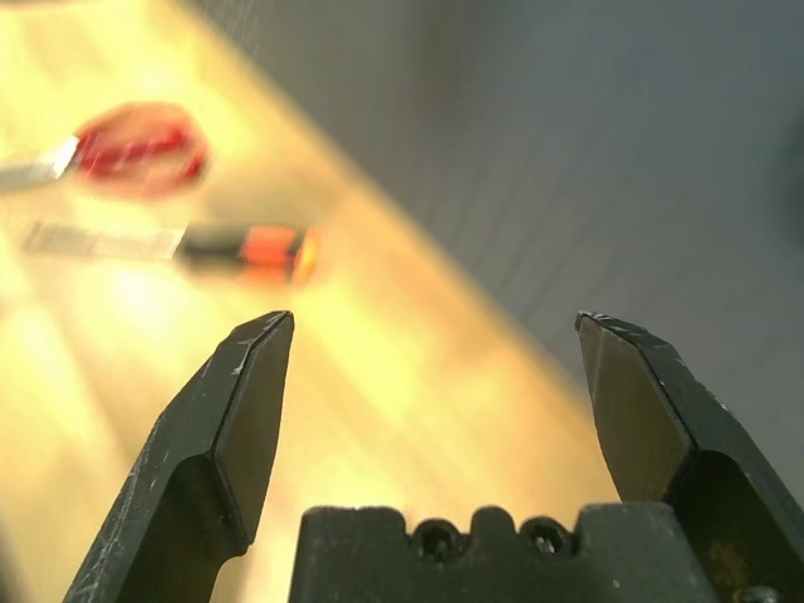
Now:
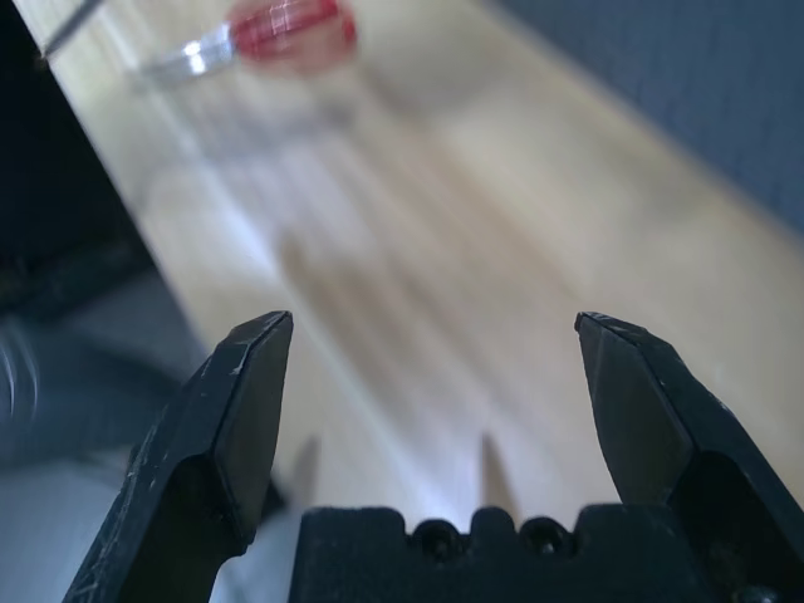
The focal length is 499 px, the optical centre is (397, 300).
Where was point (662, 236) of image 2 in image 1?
[451, 386]
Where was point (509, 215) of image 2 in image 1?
[319, 361]
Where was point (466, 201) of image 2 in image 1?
hidden
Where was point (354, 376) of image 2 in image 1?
hidden
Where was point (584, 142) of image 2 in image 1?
[394, 294]
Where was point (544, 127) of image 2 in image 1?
[360, 277]
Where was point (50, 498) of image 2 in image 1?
out of view
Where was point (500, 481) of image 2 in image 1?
out of view
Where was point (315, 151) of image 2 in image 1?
[136, 285]
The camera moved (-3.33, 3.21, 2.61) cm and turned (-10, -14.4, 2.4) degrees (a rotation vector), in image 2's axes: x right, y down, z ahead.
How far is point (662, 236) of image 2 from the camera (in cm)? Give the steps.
Match in image 1: (451, 386)
Lens distortion: small
With the camera's turn undone = (451, 386) rotated by (10, 14.4, -2.4) degrees = (585, 295)
Disparity in x = 585 - 662 = -77 px
Pixels from centre = 585 - 397 = 188 px
Depth = (focal length · move right - pixels from centre · move ahead) / disparity = (499 · (-3.33) - 188 · 2.61) / (-77) = (-1661.67 - 490.68) / (-77) = -2152.35 / (-77) = 28.0 cm
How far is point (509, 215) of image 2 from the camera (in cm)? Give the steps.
Match in image 1: (319, 361)
Lens distortion: small
With the camera's turn undone = (319, 361) rotated by (10, 14.4, -2.4) degrees = (446, 274)
Disparity in x = 446 - 509 = -63 px
Pixels from centre = 446 - 397 = 49 px
Depth = (focal length · move right - pixels from centre · move ahead) / disparity = (499 · (-3.33) - 49 · 2.61) / (-63) = (-1661.67 - 127.89) / (-63) = -1789.56 / (-63) = 28.4 cm
